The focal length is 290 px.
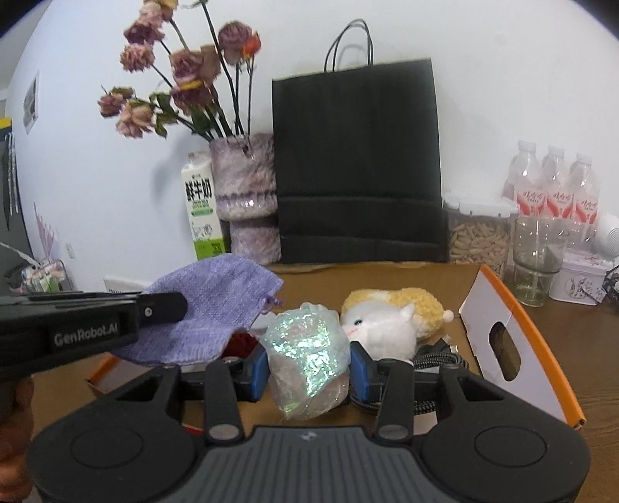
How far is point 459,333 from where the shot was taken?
283 mm

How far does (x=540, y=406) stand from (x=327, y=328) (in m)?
0.155

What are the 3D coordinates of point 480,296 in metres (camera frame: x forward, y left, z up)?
(0.268, -0.181, -0.018)

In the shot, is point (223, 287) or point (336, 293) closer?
point (223, 287)

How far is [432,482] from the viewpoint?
39 millimetres

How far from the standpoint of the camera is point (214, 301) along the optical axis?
20.4cm

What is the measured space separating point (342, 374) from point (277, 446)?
7.1 centimetres

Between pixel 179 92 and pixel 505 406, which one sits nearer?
pixel 505 406

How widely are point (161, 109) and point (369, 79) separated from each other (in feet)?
1.246

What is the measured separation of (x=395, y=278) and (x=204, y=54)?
15.94 inches

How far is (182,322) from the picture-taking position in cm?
18.3

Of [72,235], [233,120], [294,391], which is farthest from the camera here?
[72,235]

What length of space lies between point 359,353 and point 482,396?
0.055 m

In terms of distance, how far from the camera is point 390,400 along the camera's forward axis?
0.071 meters

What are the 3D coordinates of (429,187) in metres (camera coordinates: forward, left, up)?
(0.348, -0.159, 0.124)

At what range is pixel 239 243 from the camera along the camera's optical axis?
20.29 inches

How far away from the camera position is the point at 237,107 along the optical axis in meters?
0.387

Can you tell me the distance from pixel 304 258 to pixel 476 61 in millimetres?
463

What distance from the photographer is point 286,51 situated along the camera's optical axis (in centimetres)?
42.4

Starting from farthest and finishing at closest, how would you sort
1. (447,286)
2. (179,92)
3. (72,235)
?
1. (72,235)
2. (179,92)
3. (447,286)

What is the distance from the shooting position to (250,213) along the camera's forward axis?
18.41 inches

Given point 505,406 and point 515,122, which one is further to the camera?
point 515,122

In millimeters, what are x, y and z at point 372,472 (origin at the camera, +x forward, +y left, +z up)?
(44, -11, -36)
